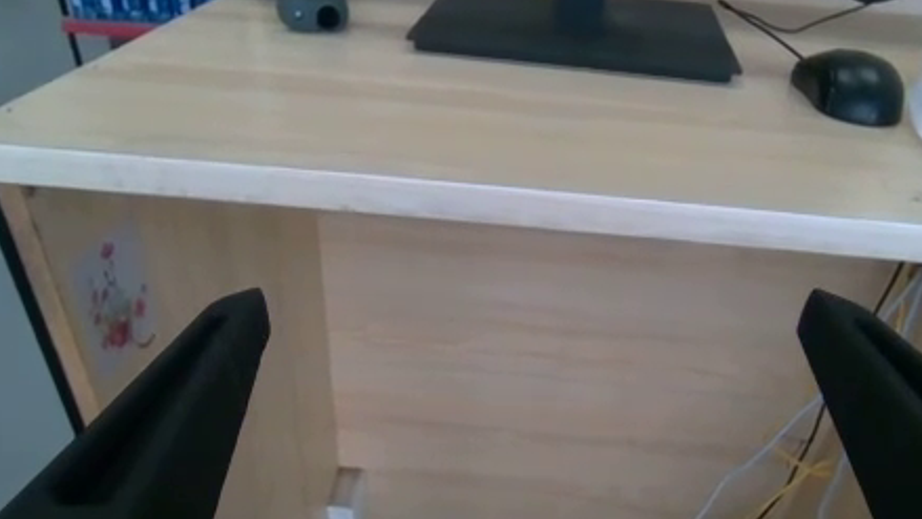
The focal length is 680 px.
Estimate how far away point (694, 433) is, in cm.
100.3
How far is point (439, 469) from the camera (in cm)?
106.8
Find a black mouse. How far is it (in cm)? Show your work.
Pixel: (847, 80)
Opposite edges: (795, 71), (903, 98)
Size in the image = √((903 − 795)² + (98 − 71)²) = 111 px
Real size ≈ 7.0 cm
Distance from the camera = focal length × real size ÷ size in the image = 680 × 7.0 ÷ 111 = 42.9 cm
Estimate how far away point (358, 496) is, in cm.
106.0
